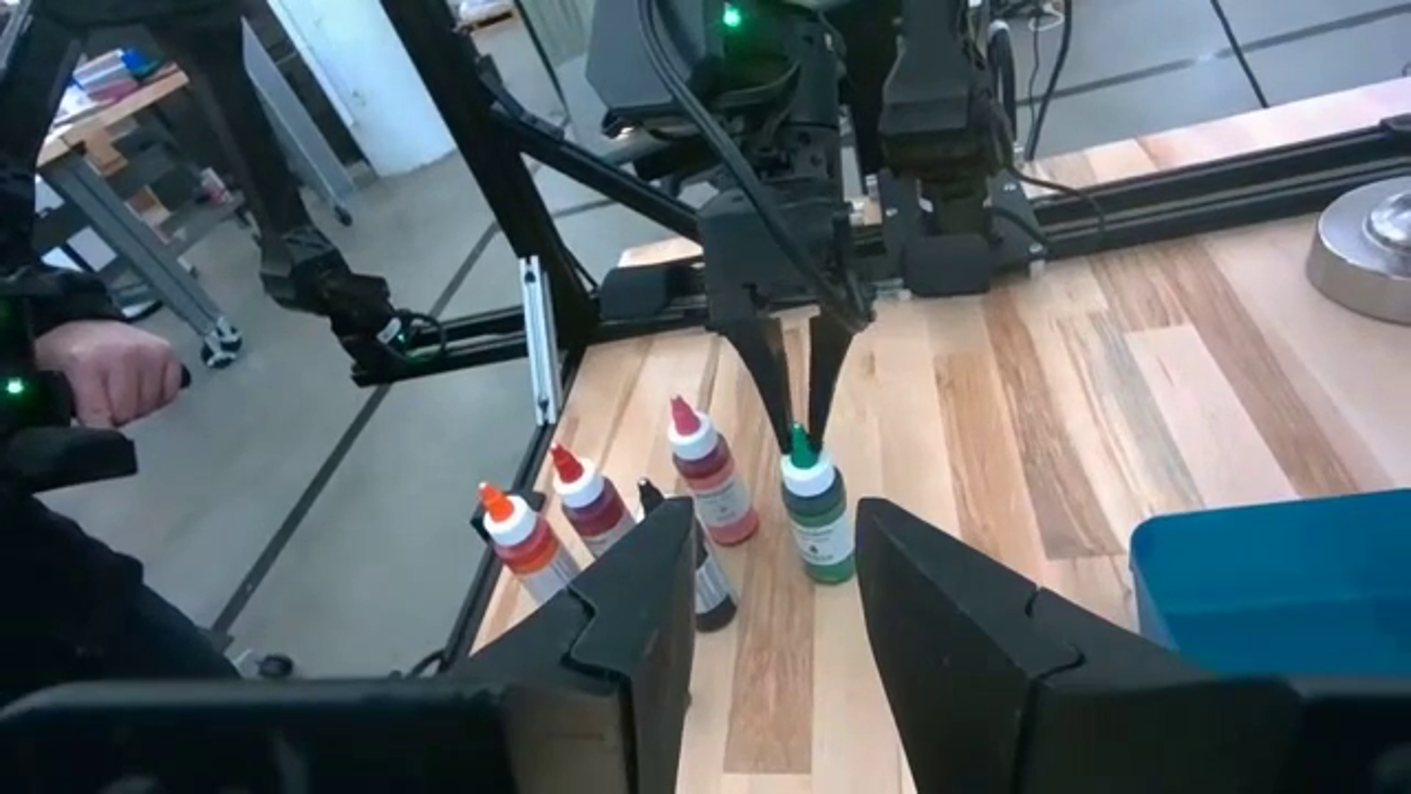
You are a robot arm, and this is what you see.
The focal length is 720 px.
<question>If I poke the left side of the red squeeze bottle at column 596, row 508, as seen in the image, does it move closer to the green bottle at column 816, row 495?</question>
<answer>yes</answer>
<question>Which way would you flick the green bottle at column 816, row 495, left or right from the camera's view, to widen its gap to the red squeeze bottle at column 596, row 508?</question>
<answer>right</answer>
